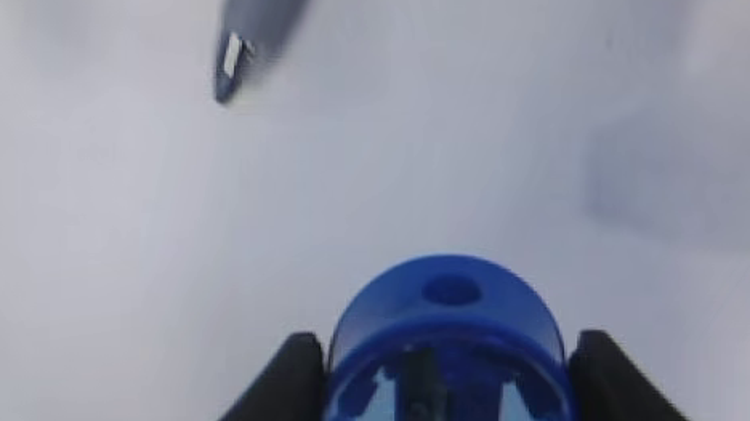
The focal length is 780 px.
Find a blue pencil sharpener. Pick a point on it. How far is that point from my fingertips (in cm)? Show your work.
Where the fingertips would meet: pixel (442, 353), depth ≈ 12.1 cm
Blue pencil sharpener: pixel (447, 396), depth ≈ 10.3 cm
Forward = object depth - fingertip depth = 10.3 - 12.1 = -1.8 cm
Right of the fingertips ≈ 0.1 cm
Down from the fingertips ≈ 0.2 cm
Total distance = √(forward² + right² + down²) = √((-1.8)² + 0.1² + 0.2²) = 1.8 cm
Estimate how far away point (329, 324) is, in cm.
19.3
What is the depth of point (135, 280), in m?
0.19
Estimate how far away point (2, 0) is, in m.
0.16
